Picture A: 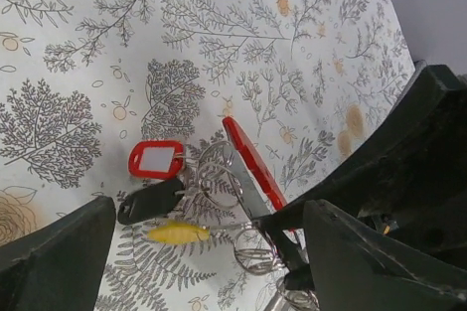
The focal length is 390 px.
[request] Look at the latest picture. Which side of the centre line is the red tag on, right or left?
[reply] left
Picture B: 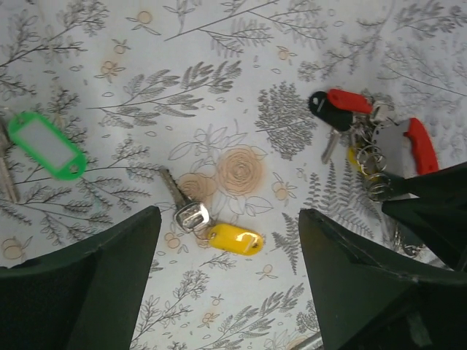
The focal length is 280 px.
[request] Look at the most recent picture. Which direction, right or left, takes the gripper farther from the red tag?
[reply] left
